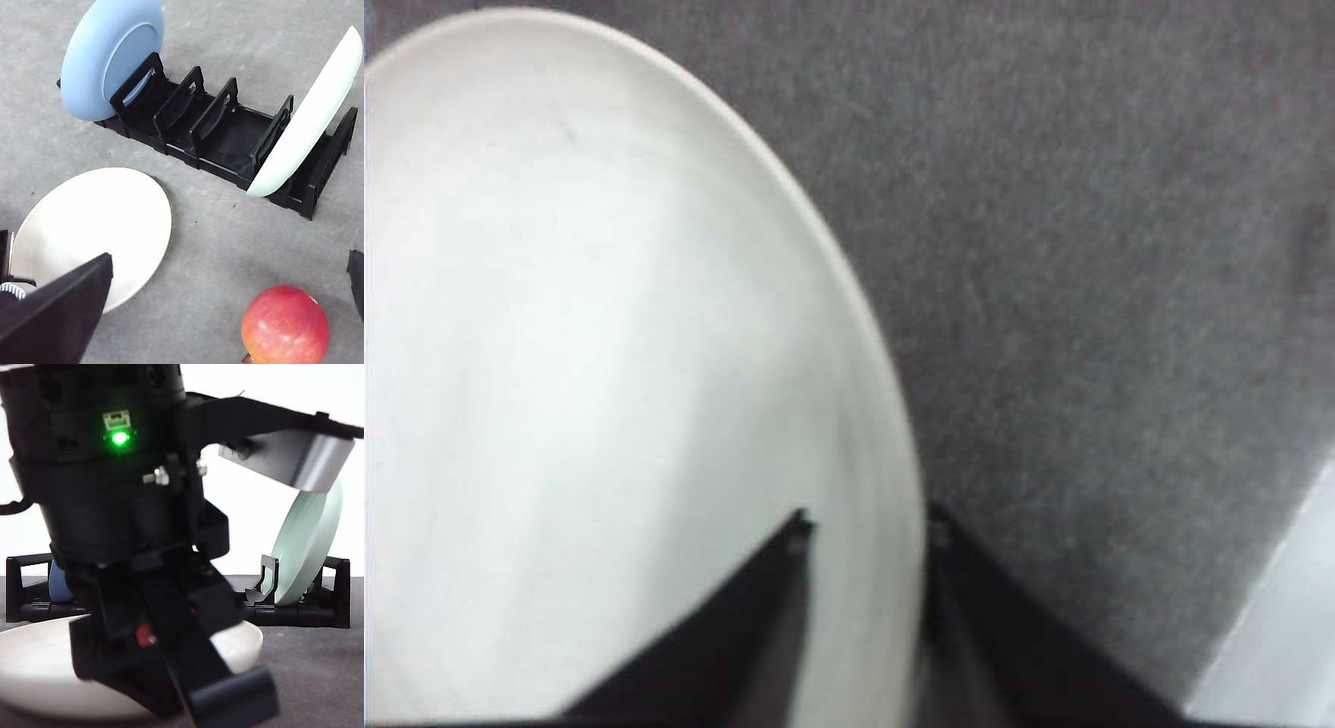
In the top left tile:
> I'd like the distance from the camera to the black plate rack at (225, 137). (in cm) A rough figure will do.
roughly 50 cm
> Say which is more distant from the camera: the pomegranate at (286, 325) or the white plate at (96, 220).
the white plate
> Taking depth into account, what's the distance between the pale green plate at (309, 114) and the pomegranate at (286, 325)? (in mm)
roughly 181 mm
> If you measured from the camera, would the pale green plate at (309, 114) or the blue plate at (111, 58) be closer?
the pale green plate
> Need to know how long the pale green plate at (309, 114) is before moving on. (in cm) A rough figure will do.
roughly 17 cm
